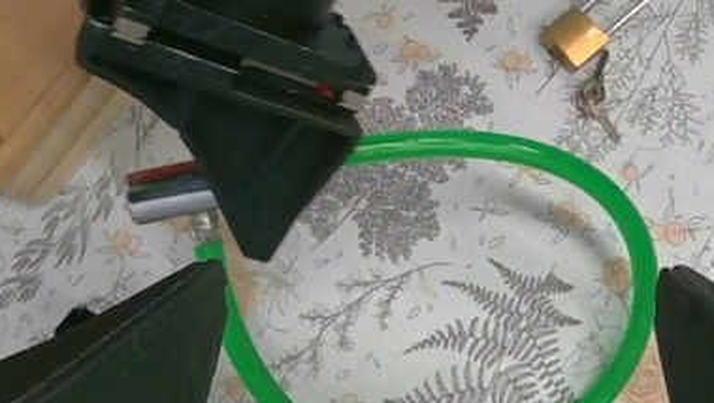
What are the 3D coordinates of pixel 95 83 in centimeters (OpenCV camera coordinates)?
(-14.3, -6.6, 46.6)

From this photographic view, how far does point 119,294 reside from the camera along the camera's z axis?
48.6cm

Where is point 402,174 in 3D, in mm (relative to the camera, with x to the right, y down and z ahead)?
(27, -16, 464)

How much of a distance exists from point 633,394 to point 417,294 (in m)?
0.127

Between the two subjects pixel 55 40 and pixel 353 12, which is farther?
pixel 55 40

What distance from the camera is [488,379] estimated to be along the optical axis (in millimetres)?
434

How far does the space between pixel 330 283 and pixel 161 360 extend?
340mm

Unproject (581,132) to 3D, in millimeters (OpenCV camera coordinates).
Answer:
(127, -39, 447)

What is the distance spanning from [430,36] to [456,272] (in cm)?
14.0

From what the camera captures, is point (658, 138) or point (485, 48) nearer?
point (658, 138)

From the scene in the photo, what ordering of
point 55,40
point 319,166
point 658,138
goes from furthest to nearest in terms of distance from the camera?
1. point 55,40
2. point 658,138
3. point 319,166

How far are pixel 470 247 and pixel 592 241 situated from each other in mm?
67

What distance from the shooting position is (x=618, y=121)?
0.443m

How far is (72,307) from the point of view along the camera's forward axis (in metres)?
0.456

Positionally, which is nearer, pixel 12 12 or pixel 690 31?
pixel 690 31

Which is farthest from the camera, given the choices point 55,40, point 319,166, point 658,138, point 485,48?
point 55,40

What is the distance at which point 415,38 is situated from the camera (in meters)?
0.477

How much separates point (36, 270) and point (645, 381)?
0.352 m

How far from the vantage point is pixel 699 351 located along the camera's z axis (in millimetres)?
118

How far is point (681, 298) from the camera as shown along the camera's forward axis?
12.9 centimetres

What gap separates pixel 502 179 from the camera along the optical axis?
0.451 m

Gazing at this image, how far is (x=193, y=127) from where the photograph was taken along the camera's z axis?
29.4cm

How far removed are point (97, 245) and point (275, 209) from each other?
8.12 inches
